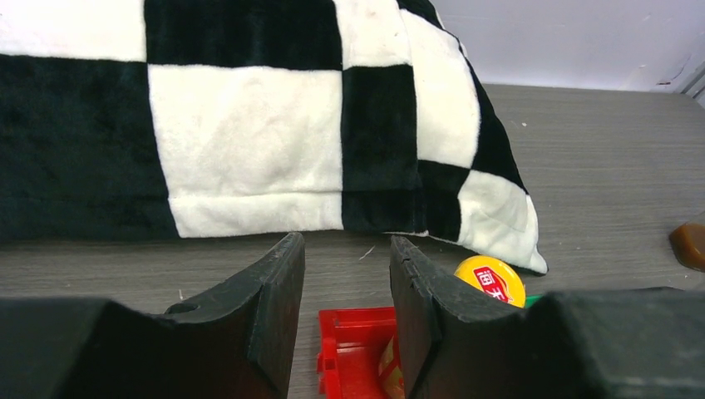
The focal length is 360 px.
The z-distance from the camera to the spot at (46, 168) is 10.6 inches.
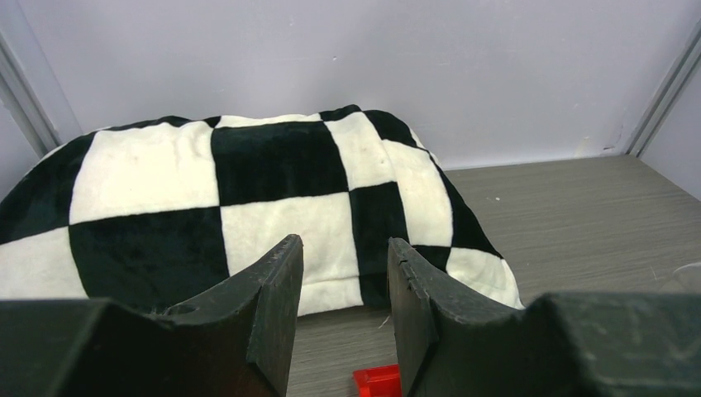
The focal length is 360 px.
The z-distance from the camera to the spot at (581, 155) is 32.7 inches.
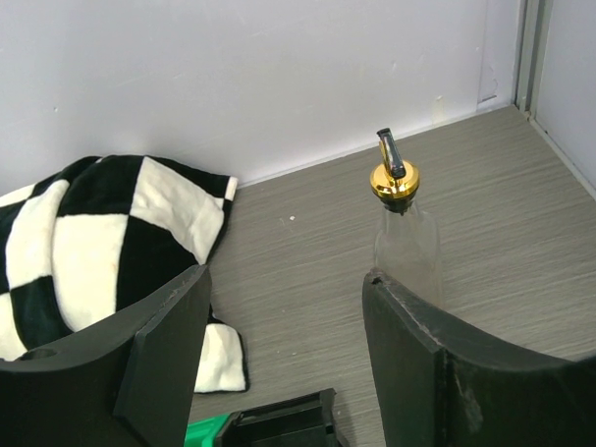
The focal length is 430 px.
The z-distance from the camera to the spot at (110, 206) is 21.8 inches.
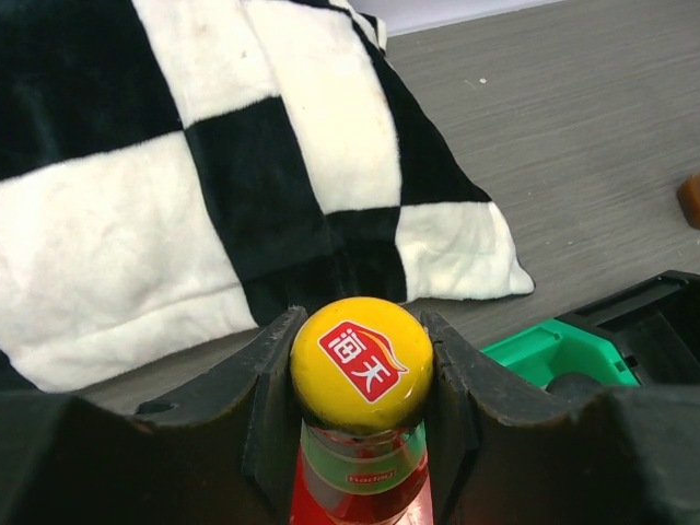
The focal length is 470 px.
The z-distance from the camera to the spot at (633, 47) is 22.6 inches.
